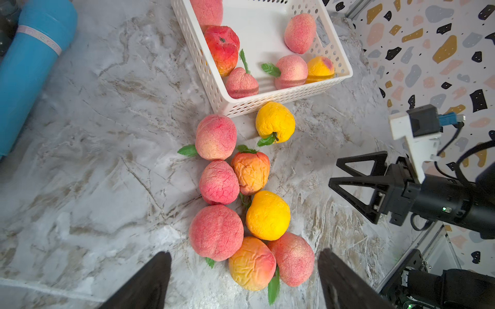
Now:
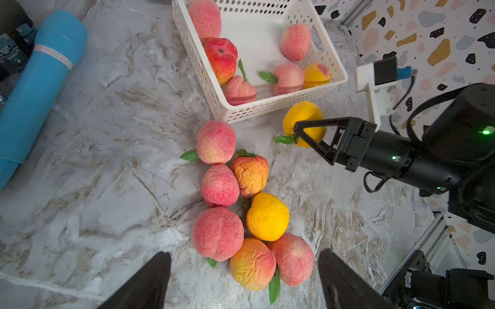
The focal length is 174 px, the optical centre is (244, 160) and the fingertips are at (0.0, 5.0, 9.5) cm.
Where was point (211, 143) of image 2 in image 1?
[210, 138]
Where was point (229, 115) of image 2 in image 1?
[229, 109]
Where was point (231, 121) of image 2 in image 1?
[232, 115]
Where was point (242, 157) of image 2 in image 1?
[242, 153]
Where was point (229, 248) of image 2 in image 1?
[228, 248]
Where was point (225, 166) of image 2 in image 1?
[225, 163]
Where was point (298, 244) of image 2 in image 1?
[299, 244]
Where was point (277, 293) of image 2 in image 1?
[276, 293]
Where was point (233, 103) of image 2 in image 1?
[234, 96]
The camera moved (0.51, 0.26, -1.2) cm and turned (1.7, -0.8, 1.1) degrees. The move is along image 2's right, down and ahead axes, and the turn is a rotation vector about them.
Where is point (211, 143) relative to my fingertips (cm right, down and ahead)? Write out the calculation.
In image 1: (210, 138)
Lens distortion: small
Corrected for the turn = (210, 138) rotated by (-1.7, 0.8, -1.1) degrees = (212, 144)
Shift in x = 212 - 211 = 1 px, too small to triangulate
Estimated depth ~ 25.8 cm
Right of the camera ~ -5.0 cm
Down from the camera ~ -2.4 cm
From the fingertips = (right, down, depth) - fingertips = (-5.0, -2.4, 25.8) - (0.0, 5.0, 9.5) = (-5.0, -7.4, 16.3) cm
Between the fingers? no
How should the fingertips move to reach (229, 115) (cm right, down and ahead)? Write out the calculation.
In image 1: (229, 109)
Lens distortion: small
Corrected for the turn = (229, 109) rotated by (-1.7, 0.8, -1.1) degrees = (231, 115)
Shift in x = 231 - 229 = 2 px, too small to triangulate
Estimated depth ~ 29.4 cm
Right of the camera ~ -2.7 cm
Down from the camera ~ -7.1 cm
From the fingertips = (right, down, depth) - fingertips = (-2.7, -7.1, 29.4) - (0.0, 5.0, 9.5) = (-2.7, -12.1, 19.9) cm
Between the fingers? no
